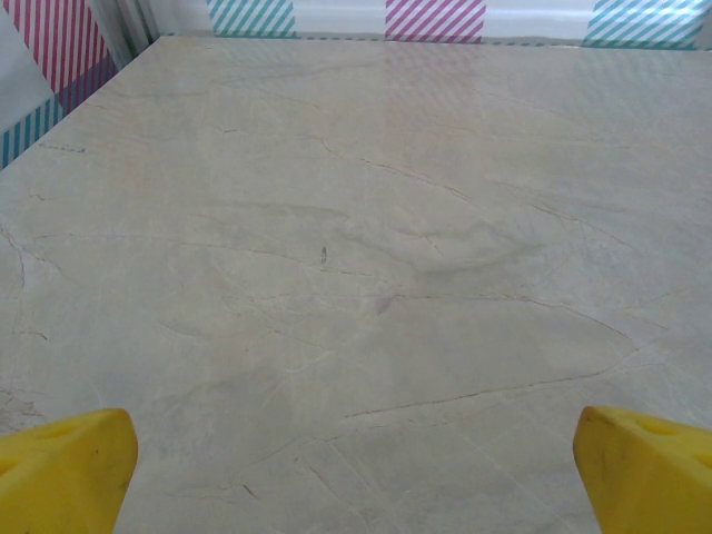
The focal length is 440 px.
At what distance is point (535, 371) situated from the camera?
0.166 meters

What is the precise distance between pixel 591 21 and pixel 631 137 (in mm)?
167

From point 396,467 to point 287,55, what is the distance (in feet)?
1.144

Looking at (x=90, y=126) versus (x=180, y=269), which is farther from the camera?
(x=90, y=126)

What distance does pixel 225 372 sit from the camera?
172 mm

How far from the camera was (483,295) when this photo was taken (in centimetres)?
19.2

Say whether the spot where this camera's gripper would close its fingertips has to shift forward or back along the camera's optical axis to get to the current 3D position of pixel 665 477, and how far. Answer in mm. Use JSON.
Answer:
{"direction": "back", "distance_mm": 24}

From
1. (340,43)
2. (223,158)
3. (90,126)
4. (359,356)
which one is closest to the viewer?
(359,356)

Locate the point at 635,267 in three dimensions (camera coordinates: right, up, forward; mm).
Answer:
(131, 0, 198)

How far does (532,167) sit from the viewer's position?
0.825 feet

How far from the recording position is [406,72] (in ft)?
1.122

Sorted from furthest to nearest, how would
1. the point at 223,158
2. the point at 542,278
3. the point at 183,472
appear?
the point at 223,158 → the point at 542,278 → the point at 183,472

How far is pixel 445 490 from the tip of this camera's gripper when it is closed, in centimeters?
6.7

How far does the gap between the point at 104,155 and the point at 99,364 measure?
0.165 metres

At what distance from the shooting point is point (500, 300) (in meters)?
0.189

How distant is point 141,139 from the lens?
0.294 m

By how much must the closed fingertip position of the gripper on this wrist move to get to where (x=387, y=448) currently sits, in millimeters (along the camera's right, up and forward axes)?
(12, -27, 57)

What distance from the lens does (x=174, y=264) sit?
0.213m

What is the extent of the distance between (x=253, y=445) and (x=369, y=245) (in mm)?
106

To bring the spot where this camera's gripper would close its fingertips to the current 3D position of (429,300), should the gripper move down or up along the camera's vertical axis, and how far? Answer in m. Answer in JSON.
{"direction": "up", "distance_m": 0.021}

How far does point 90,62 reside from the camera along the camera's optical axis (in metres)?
0.413

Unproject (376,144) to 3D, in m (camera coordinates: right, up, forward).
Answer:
(0.017, 0.078, 0.276)

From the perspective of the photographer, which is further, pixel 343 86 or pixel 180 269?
pixel 343 86

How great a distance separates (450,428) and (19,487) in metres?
0.125

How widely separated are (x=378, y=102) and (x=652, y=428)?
0.277 metres

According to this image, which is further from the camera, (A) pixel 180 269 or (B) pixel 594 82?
(B) pixel 594 82

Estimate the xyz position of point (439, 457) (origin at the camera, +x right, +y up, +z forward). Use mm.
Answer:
(31, -64, 147)
